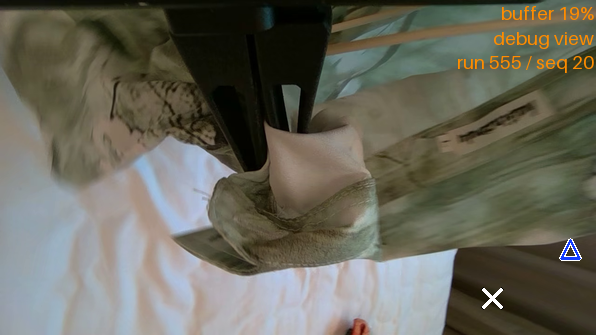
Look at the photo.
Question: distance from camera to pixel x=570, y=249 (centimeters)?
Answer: 108.2cm

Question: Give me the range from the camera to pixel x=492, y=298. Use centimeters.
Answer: 119.4cm

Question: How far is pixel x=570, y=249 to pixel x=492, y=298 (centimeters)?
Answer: 32.5cm

